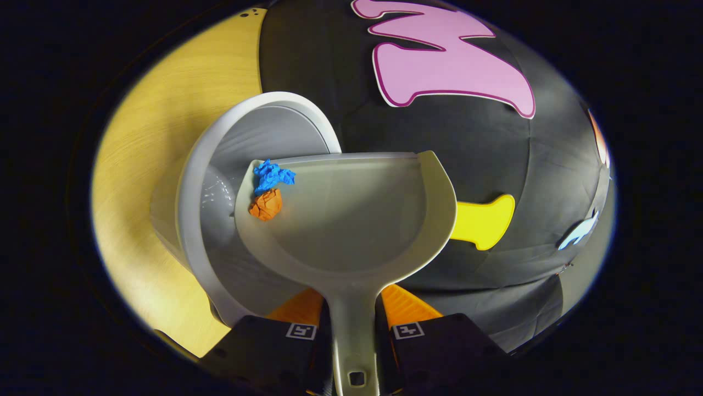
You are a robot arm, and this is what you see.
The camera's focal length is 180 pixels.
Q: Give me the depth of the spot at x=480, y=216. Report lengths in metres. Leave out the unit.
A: 0.299
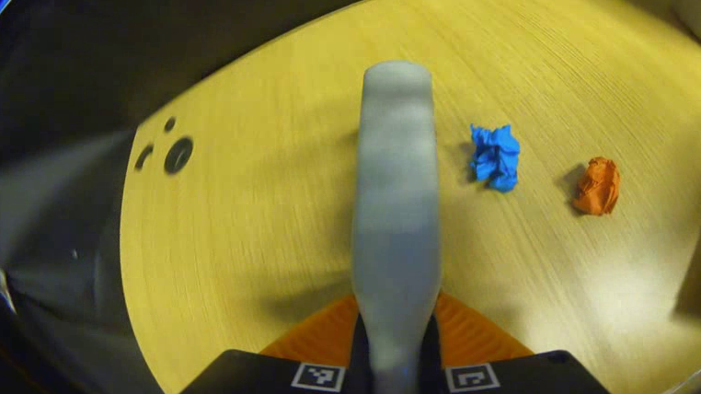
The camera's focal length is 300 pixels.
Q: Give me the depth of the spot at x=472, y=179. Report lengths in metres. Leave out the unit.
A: 0.189
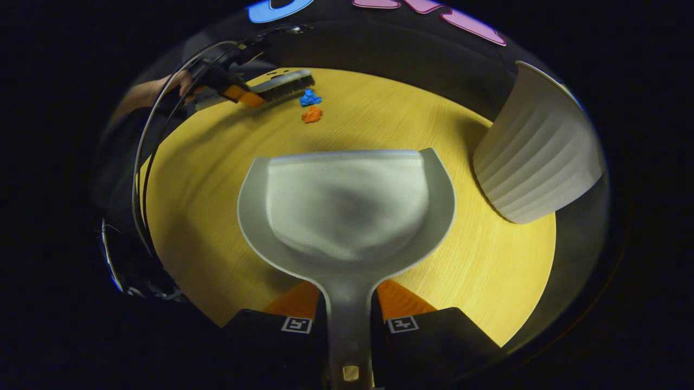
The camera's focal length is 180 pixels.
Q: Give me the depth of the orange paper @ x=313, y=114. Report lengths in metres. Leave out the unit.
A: 0.265
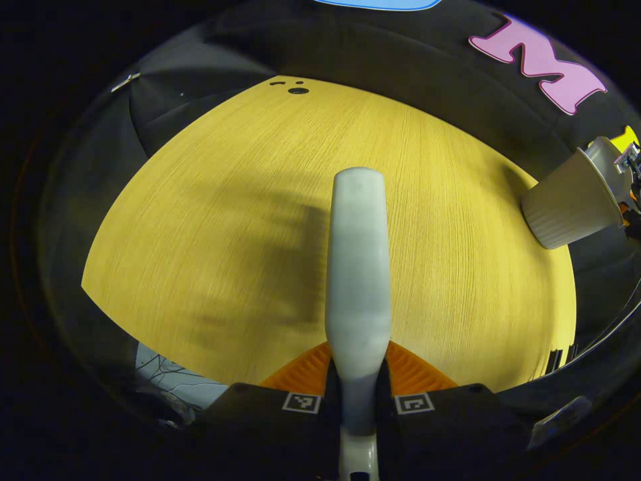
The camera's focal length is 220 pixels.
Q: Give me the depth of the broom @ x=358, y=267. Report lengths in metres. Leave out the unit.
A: 0.116
